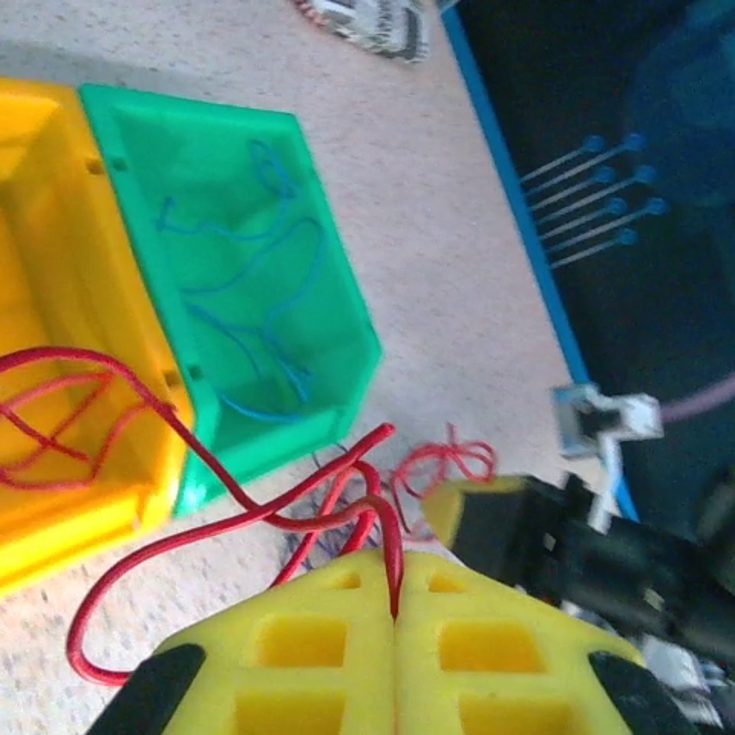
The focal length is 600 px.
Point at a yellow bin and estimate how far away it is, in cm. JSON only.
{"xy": [13, 245], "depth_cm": 27.2}
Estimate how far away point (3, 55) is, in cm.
29.5
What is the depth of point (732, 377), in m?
0.62
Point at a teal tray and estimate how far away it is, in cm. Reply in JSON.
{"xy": [258, 302], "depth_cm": 36.1}
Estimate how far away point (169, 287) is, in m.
0.24
